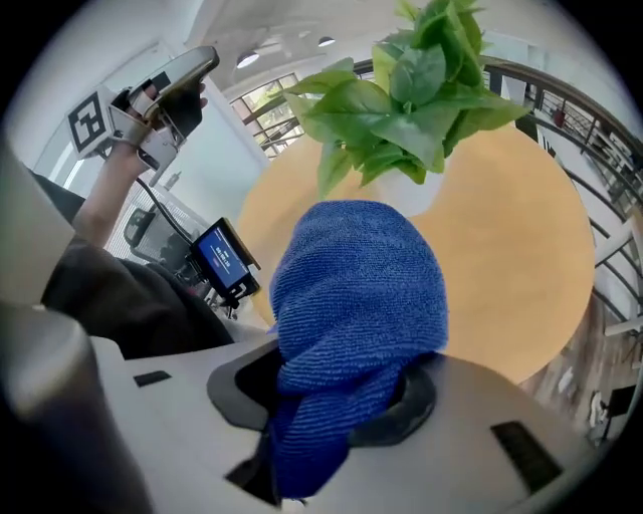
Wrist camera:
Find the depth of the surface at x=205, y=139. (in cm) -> 107 cm
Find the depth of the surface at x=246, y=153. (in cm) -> 144 cm
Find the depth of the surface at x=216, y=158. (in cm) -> 124 cm
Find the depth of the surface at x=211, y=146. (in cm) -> 115 cm
